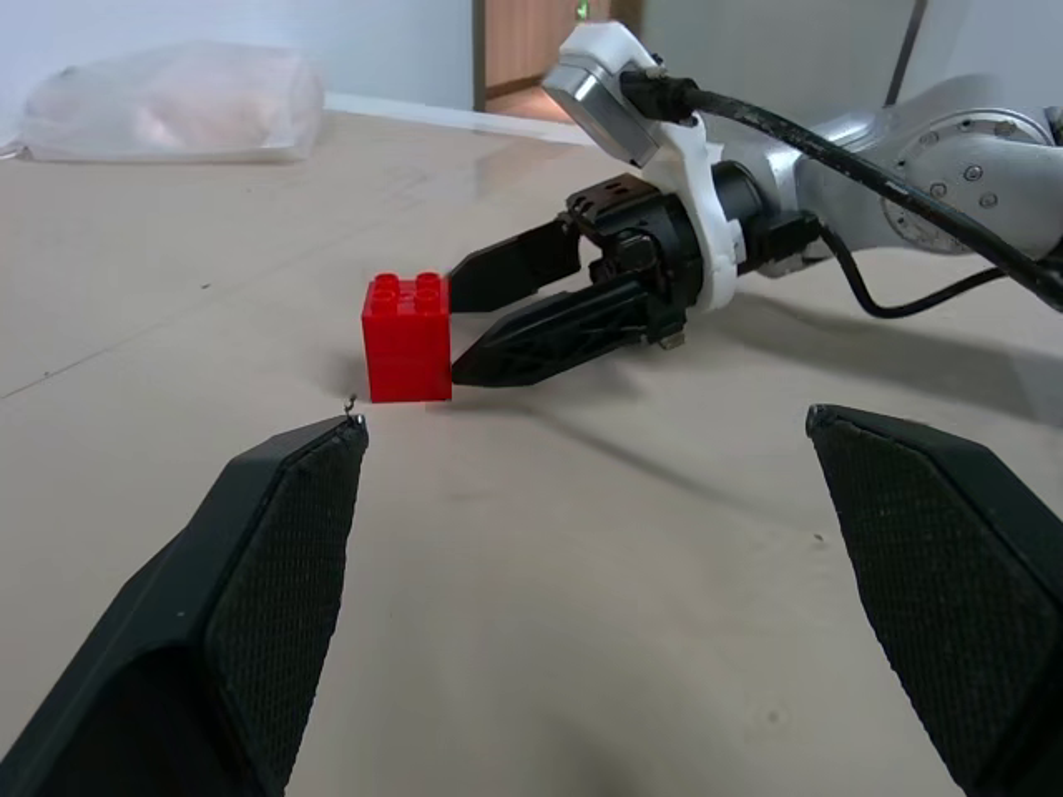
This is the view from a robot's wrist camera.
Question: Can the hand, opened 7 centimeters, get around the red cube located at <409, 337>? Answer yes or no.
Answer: yes

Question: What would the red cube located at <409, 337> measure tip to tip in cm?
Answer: It measures roughly 4.8 centimeters.

